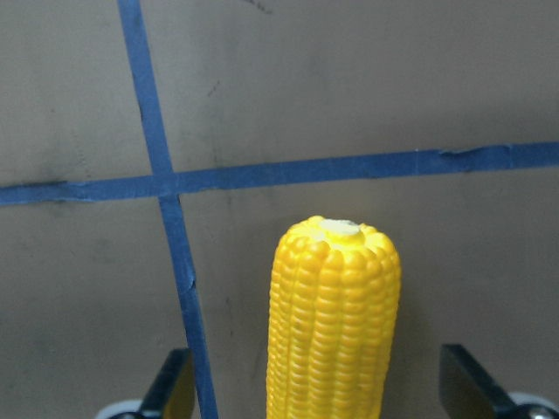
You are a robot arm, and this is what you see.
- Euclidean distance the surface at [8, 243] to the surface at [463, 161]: 22.6 centimeters
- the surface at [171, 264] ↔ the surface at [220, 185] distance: 4.9 centimeters
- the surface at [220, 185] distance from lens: 18.4 centimeters
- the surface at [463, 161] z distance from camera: 16.4 centimeters
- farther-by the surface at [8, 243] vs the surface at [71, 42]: 3.4 centimeters
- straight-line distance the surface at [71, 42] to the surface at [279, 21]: 9.3 centimeters
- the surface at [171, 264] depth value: 19.9 centimeters
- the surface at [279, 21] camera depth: 16.1 centimeters
